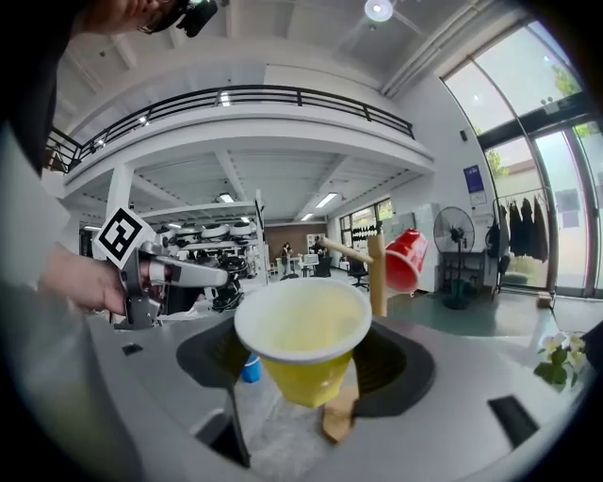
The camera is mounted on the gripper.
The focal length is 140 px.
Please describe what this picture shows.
A fisheye view shows a gripper holding a cup above a grey surface, with a person's hand on another gripping device at the left and a large, bright room with a railed upper level behind.

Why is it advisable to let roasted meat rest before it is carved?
Resting allows the meat to retain more of its juices when it is cut.

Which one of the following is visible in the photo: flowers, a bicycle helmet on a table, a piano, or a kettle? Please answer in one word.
Flowers

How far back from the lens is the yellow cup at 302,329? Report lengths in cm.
approximately 7 cm

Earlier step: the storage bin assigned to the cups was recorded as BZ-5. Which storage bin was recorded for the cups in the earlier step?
Bin BZ-5

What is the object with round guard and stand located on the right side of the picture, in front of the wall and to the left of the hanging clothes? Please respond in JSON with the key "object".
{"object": "fan"}

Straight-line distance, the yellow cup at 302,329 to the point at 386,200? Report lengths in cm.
approximately 468 cm

